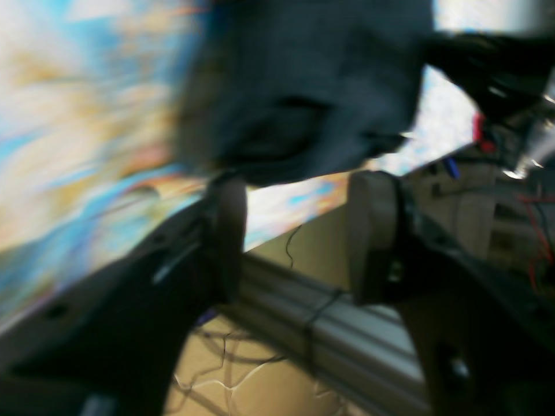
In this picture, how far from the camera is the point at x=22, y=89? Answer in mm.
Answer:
126 millimetres
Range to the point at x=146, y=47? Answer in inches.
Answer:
6.0 inches
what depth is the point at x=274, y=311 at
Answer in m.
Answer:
0.285 metres
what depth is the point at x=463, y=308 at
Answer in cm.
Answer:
6.6 centimetres
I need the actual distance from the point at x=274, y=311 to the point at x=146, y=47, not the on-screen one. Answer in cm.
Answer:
22.2 centimetres
